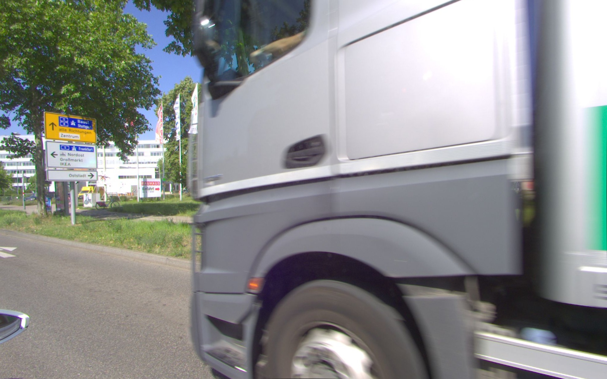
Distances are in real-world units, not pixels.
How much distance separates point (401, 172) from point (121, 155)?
64.9ft

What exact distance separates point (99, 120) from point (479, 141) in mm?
19656

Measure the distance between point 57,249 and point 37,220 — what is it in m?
8.04

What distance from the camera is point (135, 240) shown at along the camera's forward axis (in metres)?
8.30

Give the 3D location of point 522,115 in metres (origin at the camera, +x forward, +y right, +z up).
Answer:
(1.05, 0.74, 0.26)

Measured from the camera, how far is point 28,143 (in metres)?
16.2

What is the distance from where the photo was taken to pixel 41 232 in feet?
38.3

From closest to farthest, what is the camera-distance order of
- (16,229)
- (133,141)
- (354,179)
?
(354,179)
(16,229)
(133,141)

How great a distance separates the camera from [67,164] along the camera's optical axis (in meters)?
14.2

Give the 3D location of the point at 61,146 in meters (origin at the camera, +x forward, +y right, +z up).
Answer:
(14.02, -10.93, 2.11)

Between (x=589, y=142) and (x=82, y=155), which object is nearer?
(x=589, y=142)

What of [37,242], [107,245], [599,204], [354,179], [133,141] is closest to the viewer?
[599,204]

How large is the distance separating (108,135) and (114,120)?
11.2 ft

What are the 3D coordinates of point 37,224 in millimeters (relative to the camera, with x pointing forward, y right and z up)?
(14396, -12368, -1294)

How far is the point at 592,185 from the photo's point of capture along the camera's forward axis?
3.45 feet

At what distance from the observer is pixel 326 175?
1.83 metres

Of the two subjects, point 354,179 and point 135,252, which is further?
point 135,252

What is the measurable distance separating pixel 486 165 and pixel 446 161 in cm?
17

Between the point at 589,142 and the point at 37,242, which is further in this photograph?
the point at 37,242

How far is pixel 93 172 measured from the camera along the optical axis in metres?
15.0

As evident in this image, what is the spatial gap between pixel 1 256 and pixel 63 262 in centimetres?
212

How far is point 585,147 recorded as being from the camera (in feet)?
3.35

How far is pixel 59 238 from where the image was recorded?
10355 millimetres
